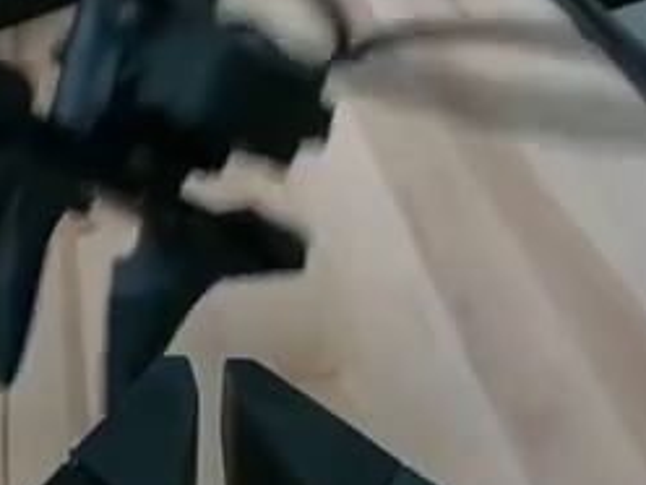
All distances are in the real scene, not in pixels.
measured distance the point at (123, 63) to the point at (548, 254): 23 cm.
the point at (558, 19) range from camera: 55 cm.
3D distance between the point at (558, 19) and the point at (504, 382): 26 cm.
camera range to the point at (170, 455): 8 cm.
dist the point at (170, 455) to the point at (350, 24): 52 cm.
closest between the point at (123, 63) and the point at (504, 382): The point at (123, 63).
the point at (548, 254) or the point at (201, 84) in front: The point at (201, 84).
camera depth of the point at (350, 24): 57 cm.
